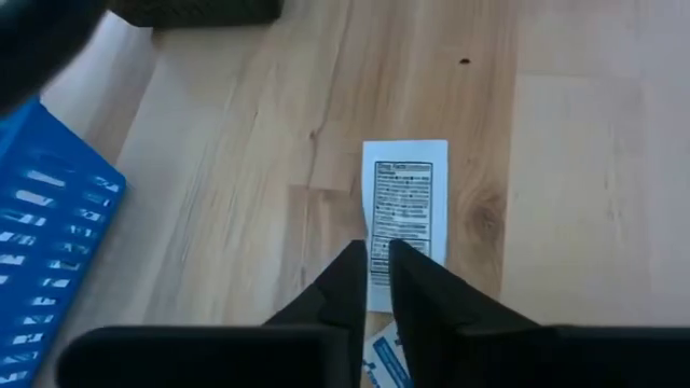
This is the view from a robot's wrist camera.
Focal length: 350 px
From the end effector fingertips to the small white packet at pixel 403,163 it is 0.05 m.
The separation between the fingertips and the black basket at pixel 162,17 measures 0.17 m.
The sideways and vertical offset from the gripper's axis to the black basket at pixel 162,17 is 0.11 m left and 0.08 m up.
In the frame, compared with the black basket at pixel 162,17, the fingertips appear lower.
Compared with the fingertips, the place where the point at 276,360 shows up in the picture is lower.
